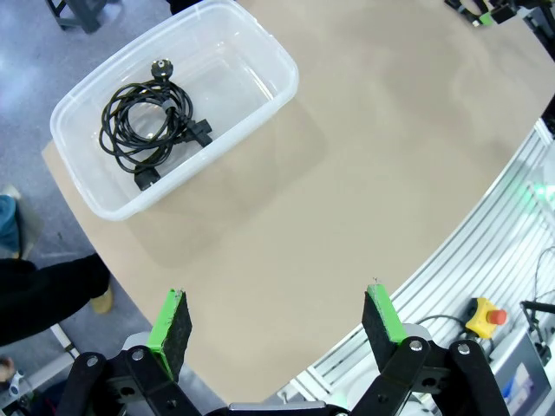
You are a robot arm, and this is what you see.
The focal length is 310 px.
Question: The point at (413,140) — depth? (in m)
Answer: 0.515 m.

Question: How far off is the point at (290,367) from the point at (39,76)? (in m)
Answer: 1.979 m.

Question: Relative to the camera, is the point at (45,27) nearer than the point at (331,256)?
Answer: No.

Question: Give the depth of the point at (290,367) relative to the camera. (in m)
Answer: 0.471 m.

Question: What's the camera's distance to the point at (103,31)? (in m)
Answer: 1.378 m.

Question: distance from camera to the point at (39,76)? (in m)
Answer: 1.346 m.

Question: The point at (256,188) — depth? (in m)
Answer: 0.489 m.

